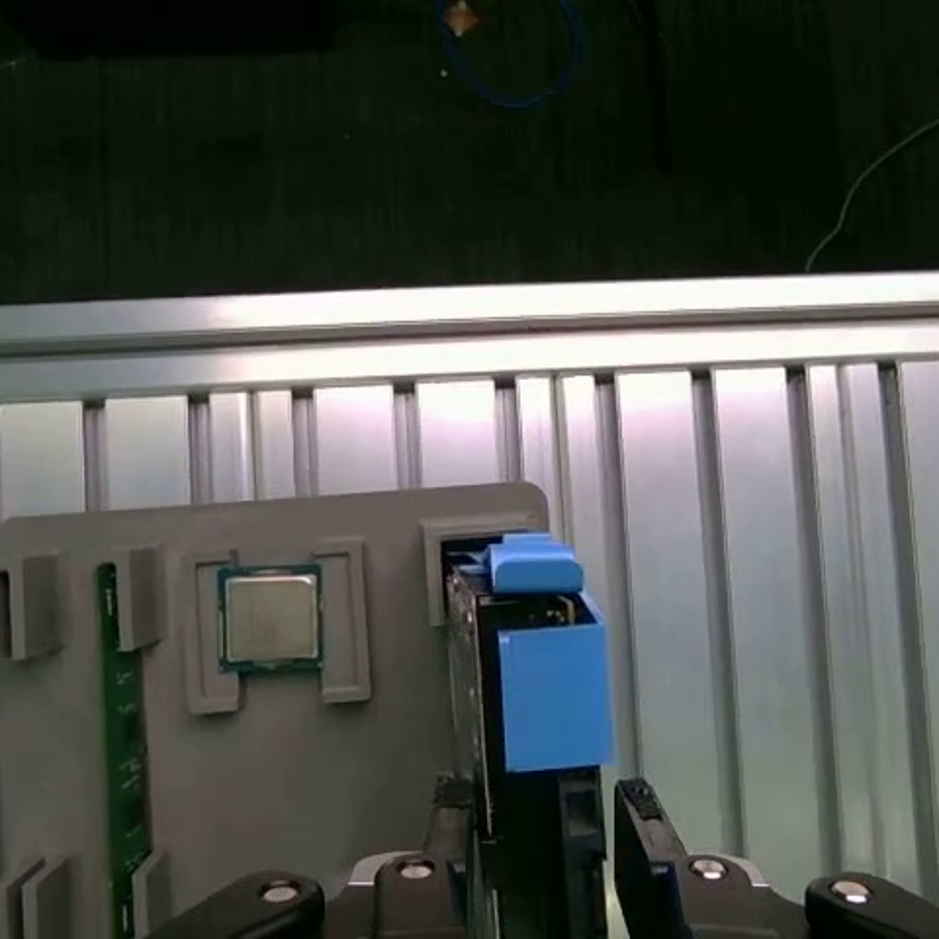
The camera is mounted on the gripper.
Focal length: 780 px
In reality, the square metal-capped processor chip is 3.5 centimetres wide.
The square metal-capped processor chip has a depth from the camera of 27.5 centimetres.
